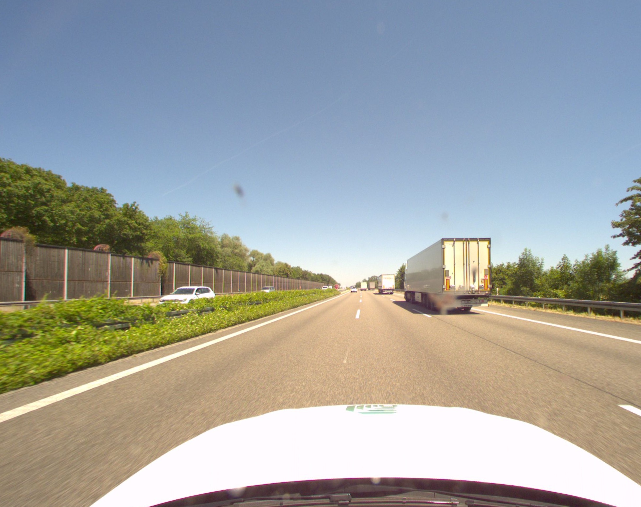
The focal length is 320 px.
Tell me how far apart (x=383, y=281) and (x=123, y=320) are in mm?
54988

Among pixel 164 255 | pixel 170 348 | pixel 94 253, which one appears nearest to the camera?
pixel 170 348

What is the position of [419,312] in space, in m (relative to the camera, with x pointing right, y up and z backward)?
(5.97, -3.46, -18.13)

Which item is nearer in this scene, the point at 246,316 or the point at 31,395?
the point at 31,395

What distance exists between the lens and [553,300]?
52.8 feet

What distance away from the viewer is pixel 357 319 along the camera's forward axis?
15079 mm

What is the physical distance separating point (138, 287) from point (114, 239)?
5975 millimetres

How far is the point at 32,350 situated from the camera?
6860mm

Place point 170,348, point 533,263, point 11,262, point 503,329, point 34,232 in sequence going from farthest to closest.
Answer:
point 34,232, point 11,262, point 533,263, point 503,329, point 170,348

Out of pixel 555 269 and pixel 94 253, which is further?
pixel 94 253

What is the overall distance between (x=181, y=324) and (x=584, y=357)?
37.8ft

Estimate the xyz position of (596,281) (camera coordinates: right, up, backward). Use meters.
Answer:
(15.51, -1.49, -15.67)

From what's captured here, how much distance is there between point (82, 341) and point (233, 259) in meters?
73.0

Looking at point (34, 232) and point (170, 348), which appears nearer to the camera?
point (170, 348)

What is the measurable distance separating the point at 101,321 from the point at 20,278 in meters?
25.4

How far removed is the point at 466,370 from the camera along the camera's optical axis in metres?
5.19

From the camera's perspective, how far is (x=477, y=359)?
601cm

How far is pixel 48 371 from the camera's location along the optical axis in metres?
6.10

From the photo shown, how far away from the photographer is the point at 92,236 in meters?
37.3

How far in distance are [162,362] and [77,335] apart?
2233mm

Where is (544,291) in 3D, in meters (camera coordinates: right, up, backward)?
(16.25, -2.66, -20.70)

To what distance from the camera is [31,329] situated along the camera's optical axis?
7.39m

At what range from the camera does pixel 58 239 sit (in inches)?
1388
